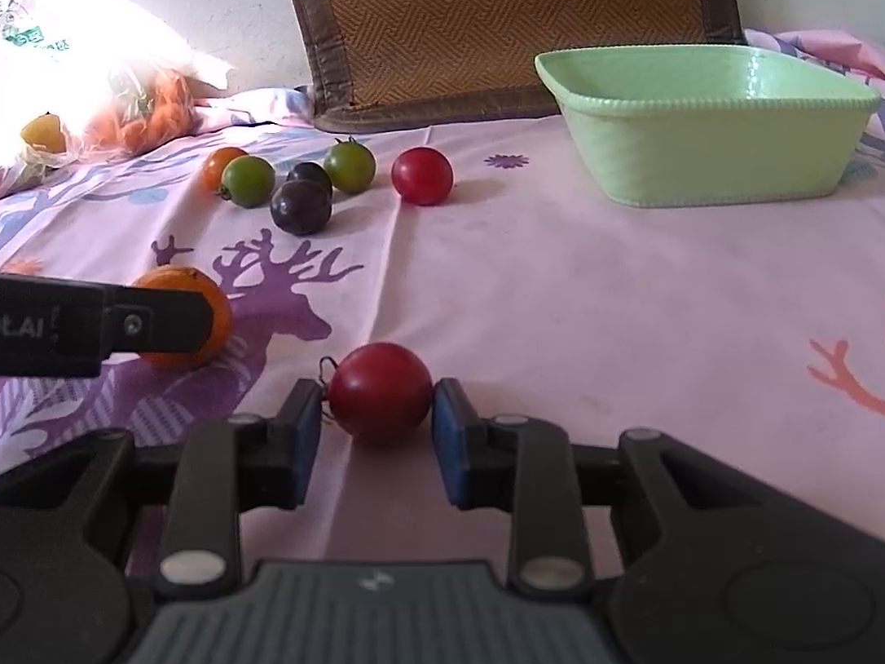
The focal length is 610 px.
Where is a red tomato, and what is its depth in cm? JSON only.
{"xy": [424, 174], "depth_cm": 29.6}
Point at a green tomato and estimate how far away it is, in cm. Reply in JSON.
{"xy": [351, 166], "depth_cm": 32.6}
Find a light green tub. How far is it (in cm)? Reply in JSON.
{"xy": [668, 126], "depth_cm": 23.0}
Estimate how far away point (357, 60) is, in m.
0.53
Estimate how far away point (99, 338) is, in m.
0.12
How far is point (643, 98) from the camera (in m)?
0.37
